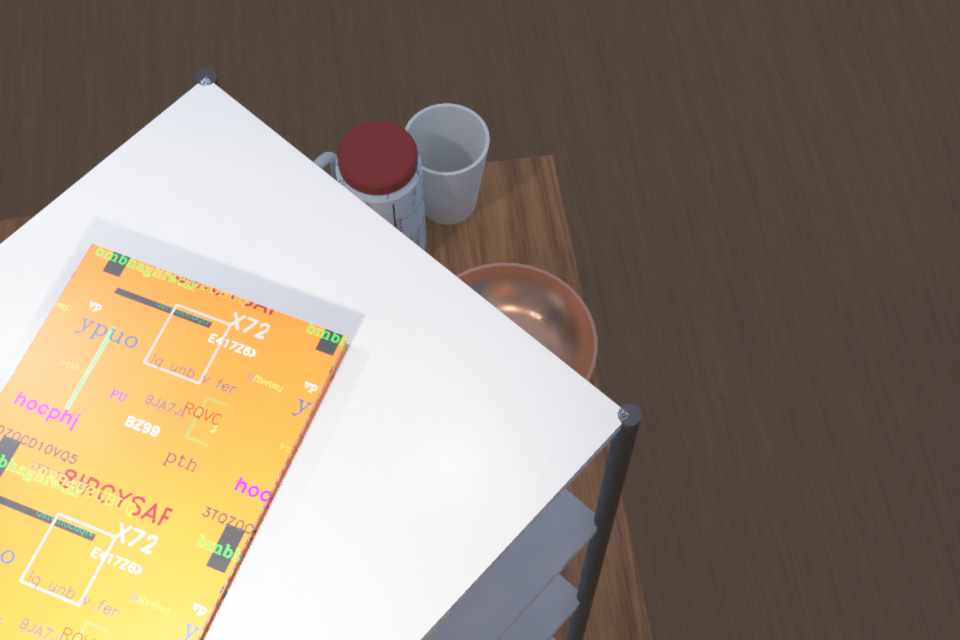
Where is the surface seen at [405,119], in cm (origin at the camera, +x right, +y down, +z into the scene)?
(-13.0, -35.0, 247.7)

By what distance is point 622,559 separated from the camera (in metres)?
1.165

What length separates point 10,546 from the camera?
65.9 centimetres

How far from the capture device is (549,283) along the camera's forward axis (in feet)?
4.098

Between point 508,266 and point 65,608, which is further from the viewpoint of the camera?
point 508,266

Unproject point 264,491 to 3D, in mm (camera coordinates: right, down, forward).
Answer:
(-102, 81, 672)

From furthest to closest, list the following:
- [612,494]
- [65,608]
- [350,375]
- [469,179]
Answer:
1. [469,179]
2. [612,494]
3. [350,375]
4. [65,608]

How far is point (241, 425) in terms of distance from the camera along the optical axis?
2.256 ft

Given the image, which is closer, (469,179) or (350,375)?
(350,375)

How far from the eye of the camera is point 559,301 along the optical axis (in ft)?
4.101

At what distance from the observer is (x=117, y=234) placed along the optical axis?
74.8 cm

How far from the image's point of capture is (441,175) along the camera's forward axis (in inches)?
47.97

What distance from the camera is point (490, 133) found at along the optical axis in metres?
2.464

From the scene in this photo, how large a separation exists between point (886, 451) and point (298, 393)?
1670 millimetres

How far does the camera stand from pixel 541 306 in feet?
4.127

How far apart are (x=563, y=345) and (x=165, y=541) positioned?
24.78 inches

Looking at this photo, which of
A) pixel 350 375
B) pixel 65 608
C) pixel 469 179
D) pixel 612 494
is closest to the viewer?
pixel 65 608

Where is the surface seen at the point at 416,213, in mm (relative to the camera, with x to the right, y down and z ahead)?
(-54, -91, 1214)

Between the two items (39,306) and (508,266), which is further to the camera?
(508,266)

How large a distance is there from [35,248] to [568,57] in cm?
188.9

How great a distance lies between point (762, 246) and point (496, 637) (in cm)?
164.8

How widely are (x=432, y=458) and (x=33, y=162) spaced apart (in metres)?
1.924

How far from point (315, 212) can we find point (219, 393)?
0.118 meters
